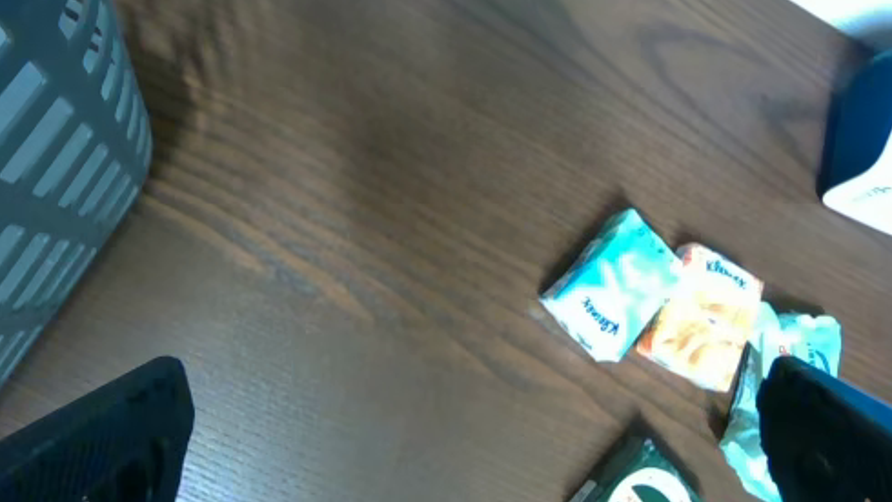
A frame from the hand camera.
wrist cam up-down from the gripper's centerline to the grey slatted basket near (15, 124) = up 1.7 centimeters
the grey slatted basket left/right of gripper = left
